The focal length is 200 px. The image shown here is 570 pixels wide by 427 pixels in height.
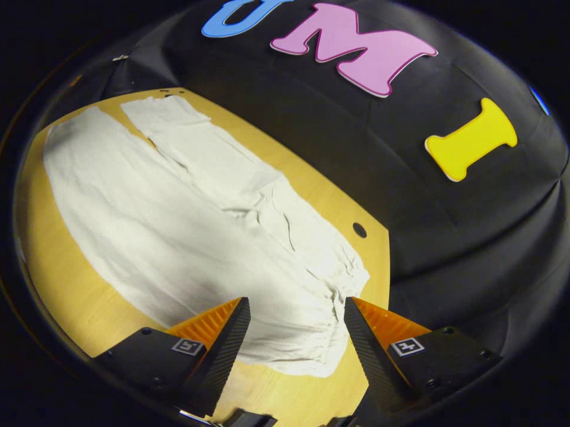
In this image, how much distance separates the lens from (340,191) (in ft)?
1.996

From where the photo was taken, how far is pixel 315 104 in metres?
0.435

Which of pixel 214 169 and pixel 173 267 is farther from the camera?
pixel 214 169

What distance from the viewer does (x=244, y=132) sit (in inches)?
20.68

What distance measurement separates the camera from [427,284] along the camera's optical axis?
442mm

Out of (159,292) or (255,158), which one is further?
(255,158)

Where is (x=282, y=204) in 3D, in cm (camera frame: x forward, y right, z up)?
(37.3, -0.4, 1.9)

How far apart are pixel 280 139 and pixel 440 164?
1.617 ft

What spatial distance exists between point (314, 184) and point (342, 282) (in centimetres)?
32.9

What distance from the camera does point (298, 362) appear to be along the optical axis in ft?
0.548

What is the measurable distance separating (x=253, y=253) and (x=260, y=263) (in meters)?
0.019

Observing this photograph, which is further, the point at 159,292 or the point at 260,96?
the point at 260,96

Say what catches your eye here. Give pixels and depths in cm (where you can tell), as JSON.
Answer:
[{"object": "gathered waist", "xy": [328, 319], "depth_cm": 23.3}, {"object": "trousers", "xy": [180, 226], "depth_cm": 22.1}, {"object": "table", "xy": [60, 279]}]

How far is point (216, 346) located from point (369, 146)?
1.786ft

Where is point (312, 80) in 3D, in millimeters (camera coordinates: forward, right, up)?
(383, 66, 403)

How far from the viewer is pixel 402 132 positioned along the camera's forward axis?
0.374 m

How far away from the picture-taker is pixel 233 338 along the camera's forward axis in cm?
9.0

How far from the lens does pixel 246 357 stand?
0.486ft
